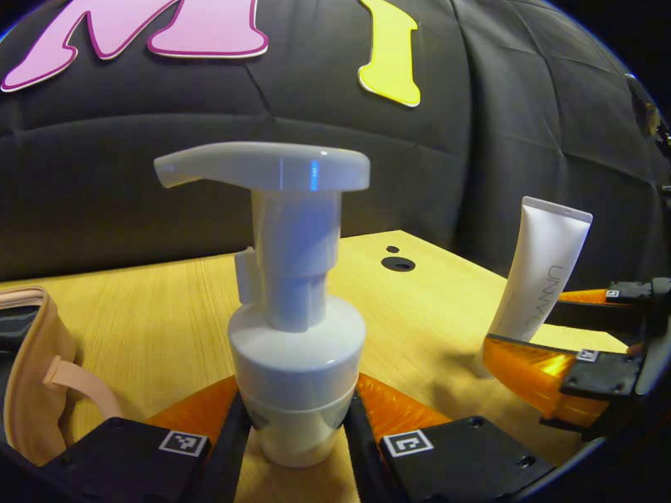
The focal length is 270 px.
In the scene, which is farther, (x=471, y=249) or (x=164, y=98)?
(x=471, y=249)

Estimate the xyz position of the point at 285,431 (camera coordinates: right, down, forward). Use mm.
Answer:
(-18, 84, 86)

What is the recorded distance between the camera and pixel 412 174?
530 mm

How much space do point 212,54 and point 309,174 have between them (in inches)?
13.07

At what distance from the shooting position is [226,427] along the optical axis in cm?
7.5

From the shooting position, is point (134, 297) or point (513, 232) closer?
point (134, 297)

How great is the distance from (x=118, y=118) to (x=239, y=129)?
16.4 cm

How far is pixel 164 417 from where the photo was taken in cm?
7.1

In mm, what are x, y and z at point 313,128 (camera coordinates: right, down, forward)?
(-28, -205, 361)

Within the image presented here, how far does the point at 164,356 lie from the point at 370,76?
52.1cm

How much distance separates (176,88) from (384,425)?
38.9 centimetres

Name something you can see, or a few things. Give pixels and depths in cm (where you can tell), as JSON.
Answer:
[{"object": "white pump bottle", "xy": [292, 312], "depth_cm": 7.6}, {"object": "wooden table", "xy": [165, 320], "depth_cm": 23.9}, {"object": "white tube", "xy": [541, 279]}, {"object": "suitcase", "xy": [7, 361]}]

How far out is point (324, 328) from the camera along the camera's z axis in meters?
0.082

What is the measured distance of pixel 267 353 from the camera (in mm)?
71

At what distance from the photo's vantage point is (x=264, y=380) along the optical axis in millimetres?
71

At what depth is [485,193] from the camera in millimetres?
647

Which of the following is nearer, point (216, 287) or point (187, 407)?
point (187, 407)

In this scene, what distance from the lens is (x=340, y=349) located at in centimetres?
7.6
